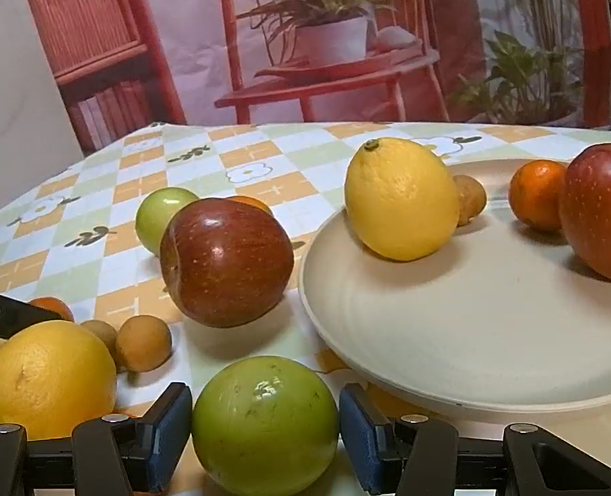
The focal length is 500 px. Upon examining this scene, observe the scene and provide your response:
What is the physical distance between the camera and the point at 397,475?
0.095 meters

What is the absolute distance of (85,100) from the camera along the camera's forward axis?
2.774ft

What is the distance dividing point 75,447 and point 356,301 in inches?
6.50

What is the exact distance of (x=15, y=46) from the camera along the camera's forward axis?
101.5 centimetres

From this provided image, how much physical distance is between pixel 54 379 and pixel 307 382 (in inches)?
3.72

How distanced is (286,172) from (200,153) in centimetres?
14.6

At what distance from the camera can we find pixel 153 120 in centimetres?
89.4

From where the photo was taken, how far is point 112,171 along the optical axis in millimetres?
544

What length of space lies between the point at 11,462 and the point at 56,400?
0.098 metres

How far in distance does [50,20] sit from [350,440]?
36.28 inches

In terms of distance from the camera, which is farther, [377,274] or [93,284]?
[93,284]

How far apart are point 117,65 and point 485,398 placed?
0.870 m

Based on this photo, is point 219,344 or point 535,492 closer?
point 535,492

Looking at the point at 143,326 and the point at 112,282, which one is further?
the point at 112,282

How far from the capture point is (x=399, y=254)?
0.242 meters

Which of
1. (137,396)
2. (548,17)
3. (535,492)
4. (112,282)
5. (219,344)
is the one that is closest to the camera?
(535,492)

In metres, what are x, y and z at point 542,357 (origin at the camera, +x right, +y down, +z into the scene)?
(0.093, 0.041, 0.178)

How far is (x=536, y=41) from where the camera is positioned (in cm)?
98.1

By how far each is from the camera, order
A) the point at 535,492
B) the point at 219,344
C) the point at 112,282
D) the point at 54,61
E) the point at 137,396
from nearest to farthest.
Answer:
the point at 535,492 → the point at 137,396 → the point at 219,344 → the point at 112,282 → the point at 54,61

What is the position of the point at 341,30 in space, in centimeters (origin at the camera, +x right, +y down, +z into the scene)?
(7.4, -41.6, 90.1)

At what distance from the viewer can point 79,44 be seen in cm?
79.6

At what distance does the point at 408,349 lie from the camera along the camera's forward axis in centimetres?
20.0

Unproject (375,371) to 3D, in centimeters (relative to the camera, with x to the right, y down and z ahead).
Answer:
(2.3, 4.0, 16.0)
